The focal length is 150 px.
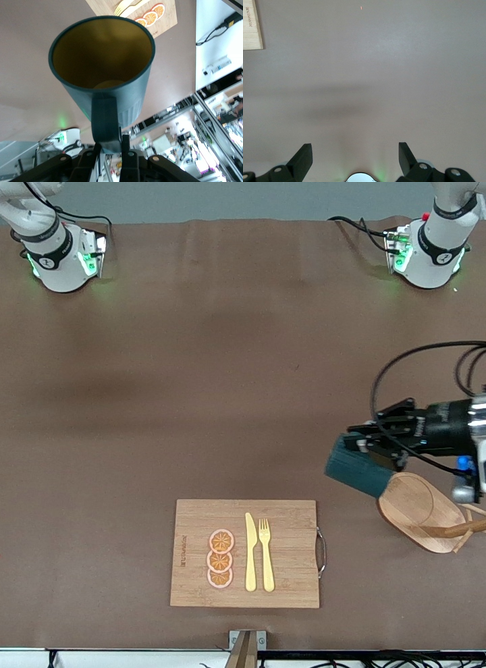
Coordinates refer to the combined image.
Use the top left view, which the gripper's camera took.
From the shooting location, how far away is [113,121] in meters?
0.098

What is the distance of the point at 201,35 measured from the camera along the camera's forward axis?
73.6 centimetres

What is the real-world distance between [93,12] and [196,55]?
2.268 ft

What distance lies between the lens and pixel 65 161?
107 mm

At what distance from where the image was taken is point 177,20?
23.12 inches

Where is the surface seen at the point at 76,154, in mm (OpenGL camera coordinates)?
(-315, -419, -997)

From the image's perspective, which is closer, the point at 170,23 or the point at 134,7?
the point at 134,7

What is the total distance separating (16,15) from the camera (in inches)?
14.54

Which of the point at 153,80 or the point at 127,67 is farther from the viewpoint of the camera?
the point at 153,80

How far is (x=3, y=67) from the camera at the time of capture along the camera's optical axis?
0.473 m

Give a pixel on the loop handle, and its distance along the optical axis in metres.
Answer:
(105, 119), 0.099 metres

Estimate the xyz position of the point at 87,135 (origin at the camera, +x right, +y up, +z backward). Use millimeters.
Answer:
(-319, -386, -1320)

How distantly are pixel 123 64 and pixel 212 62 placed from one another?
111.0 cm

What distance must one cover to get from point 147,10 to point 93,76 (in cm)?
40.9

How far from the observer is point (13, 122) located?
0.735m

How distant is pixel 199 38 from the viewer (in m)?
0.748
